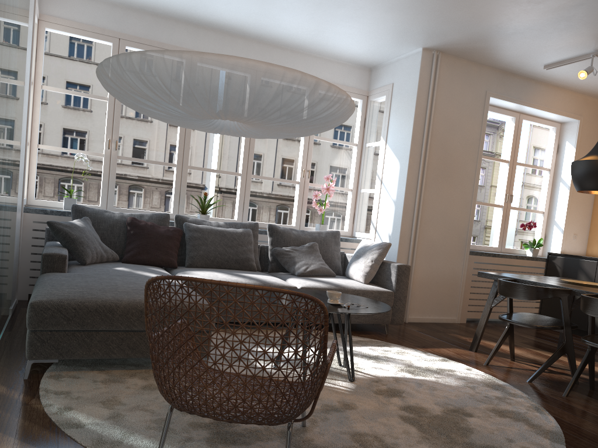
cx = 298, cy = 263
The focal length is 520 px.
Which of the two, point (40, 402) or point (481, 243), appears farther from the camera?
point (481, 243)

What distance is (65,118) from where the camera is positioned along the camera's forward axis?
2198 inches

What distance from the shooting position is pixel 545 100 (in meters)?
5.91

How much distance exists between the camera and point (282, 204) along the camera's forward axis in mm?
54933

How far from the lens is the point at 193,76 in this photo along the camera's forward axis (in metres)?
2.37

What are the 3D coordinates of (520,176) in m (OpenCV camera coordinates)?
(9.35, -3.65, 21.80)

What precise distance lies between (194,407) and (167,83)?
1513 millimetres

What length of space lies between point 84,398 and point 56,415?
0.23 metres

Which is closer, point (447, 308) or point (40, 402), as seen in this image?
point (40, 402)

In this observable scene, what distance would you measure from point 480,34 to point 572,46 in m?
0.87

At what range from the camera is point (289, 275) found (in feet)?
15.6

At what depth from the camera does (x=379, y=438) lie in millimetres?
2330

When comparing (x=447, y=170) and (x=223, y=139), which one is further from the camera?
(x=223, y=139)

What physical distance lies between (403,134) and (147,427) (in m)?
4.15

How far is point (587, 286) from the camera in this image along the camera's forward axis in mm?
3982

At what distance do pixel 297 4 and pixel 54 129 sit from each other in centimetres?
5899

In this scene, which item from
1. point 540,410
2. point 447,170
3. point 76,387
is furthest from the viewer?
point 447,170

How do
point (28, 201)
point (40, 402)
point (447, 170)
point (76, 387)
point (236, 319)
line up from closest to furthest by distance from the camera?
point (236, 319) < point (40, 402) < point (76, 387) < point (28, 201) < point (447, 170)

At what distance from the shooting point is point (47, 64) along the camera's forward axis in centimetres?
5495

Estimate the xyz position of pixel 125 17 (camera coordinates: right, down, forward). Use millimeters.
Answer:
(-1641, -2317, 4879)

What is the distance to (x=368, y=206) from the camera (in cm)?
5071

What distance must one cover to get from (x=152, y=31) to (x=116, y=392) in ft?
12.5

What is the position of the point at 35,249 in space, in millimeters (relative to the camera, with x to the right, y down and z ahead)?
(-2297, -117, 4509)
